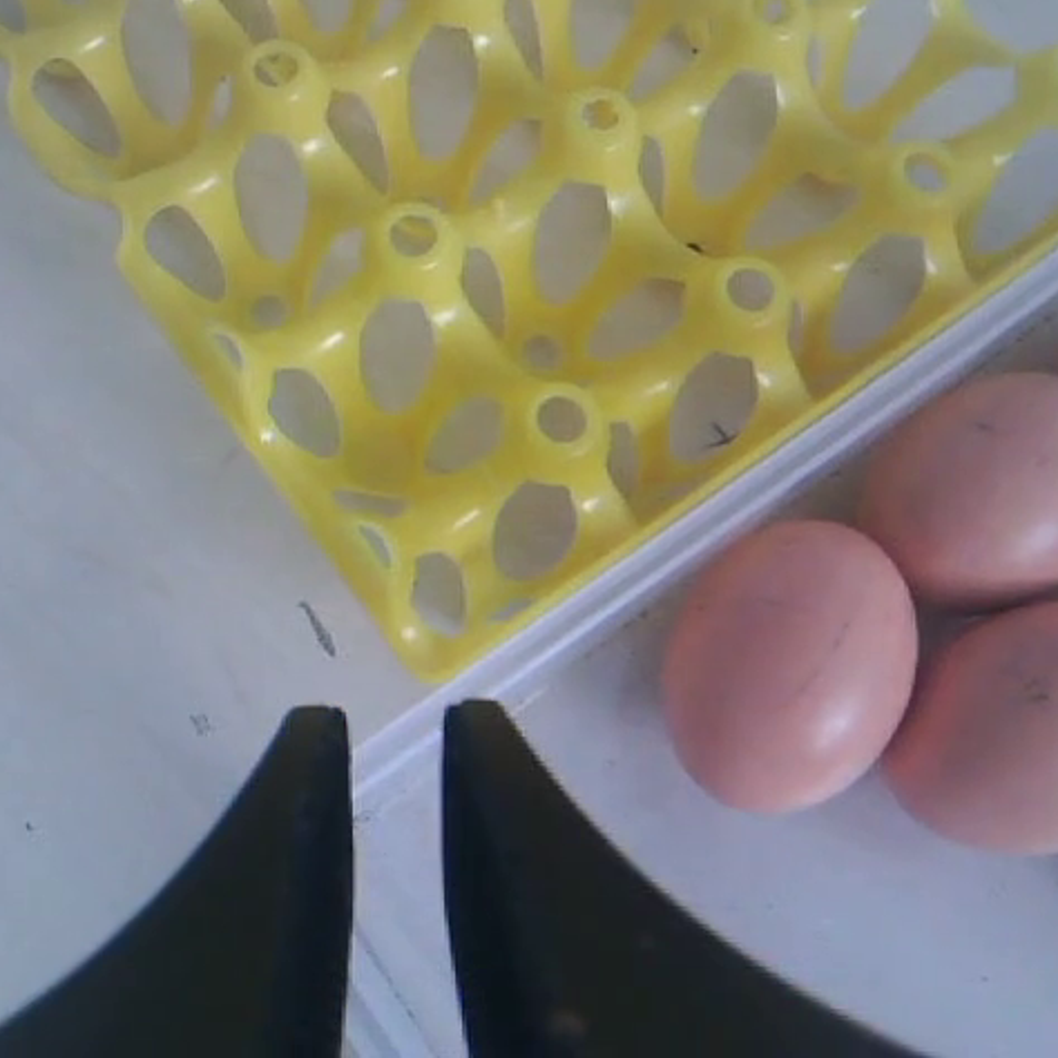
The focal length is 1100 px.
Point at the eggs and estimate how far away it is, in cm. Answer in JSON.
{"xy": [786, 661], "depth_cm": 20.4}
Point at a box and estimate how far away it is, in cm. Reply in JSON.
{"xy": [686, 541], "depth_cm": 23.9}
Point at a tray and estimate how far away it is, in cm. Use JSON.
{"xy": [340, 277], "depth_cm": 25.6}
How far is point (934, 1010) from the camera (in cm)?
22.4
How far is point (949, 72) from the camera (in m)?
0.269
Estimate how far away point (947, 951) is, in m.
0.228
